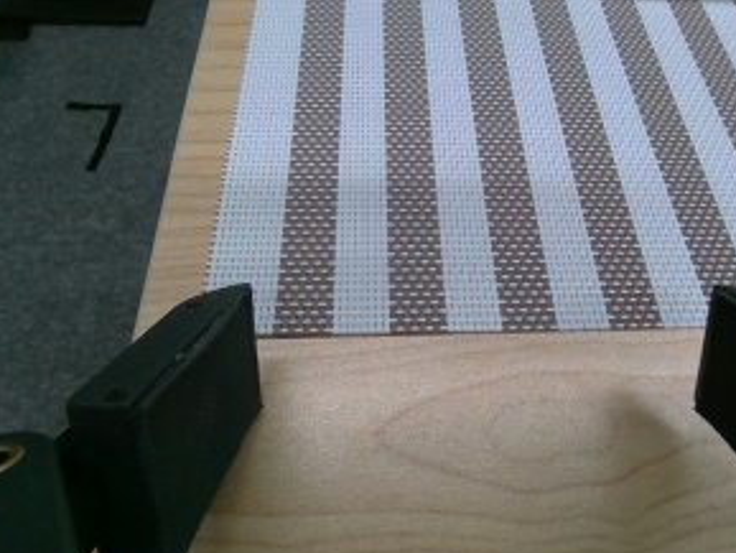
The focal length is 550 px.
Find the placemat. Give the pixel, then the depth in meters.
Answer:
(551,141), 0.135 meters

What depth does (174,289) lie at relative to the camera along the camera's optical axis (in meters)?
0.12

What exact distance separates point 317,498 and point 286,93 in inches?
3.92

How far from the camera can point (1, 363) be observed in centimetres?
81.7

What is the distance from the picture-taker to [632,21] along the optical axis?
16.0 cm

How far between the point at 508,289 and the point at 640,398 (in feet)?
0.11

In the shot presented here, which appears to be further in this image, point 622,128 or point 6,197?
point 6,197

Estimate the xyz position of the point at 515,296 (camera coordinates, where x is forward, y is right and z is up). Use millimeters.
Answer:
(113, 31, -4)

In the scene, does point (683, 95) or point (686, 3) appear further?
point (686, 3)

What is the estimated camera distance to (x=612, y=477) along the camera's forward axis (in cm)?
9.3

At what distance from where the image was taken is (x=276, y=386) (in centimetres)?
10.5

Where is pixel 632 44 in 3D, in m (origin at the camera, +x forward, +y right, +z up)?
(0.155, 0.078, 0.068)

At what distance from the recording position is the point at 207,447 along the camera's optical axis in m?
0.07

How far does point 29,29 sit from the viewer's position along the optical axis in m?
1.20

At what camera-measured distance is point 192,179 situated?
131 mm

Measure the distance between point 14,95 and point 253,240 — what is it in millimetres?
1203

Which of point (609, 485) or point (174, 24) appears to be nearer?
point (609, 485)

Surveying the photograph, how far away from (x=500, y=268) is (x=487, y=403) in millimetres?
30
